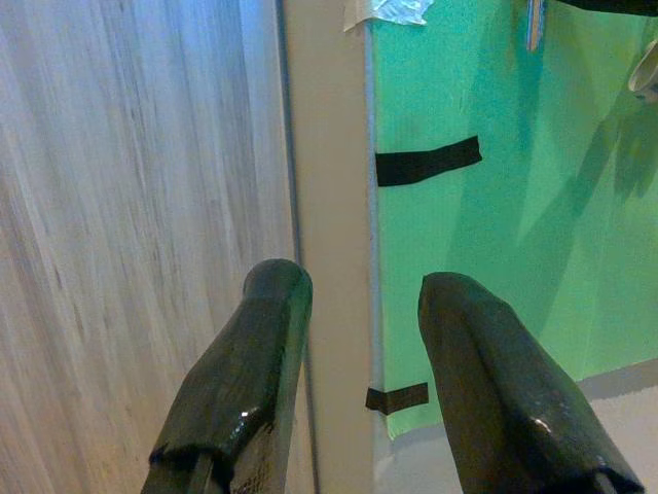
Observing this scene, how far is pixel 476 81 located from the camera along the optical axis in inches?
7.83

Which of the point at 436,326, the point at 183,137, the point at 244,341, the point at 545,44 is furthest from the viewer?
the point at 183,137

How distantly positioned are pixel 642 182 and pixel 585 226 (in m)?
0.04

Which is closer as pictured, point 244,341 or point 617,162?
point 244,341

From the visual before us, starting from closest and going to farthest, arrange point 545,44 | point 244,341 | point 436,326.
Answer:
point 244,341
point 436,326
point 545,44

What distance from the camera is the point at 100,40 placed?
270 mm

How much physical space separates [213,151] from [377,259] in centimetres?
17.0

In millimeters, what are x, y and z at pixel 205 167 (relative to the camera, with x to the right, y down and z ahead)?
(-97, -62, 315)

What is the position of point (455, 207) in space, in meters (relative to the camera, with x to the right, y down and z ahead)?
(0.063, -0.021, 0.211)

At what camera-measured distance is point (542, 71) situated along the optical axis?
0.20 metres

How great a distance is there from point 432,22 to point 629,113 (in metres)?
0.12

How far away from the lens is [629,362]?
0.911 ft

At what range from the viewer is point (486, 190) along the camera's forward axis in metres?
0.21

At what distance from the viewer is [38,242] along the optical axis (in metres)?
0.29

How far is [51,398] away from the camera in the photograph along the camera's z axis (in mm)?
332

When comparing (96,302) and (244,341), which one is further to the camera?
(96,302)

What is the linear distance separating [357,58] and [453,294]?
155mm

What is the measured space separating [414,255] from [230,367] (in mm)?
164

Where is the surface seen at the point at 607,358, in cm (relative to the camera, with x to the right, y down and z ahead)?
(18.1, 7.3, 26.9)

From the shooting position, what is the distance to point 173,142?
302 mm

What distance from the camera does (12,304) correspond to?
30.2 cm

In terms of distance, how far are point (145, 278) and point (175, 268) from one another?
0.02 metres

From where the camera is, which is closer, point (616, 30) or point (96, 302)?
point (616, 30)
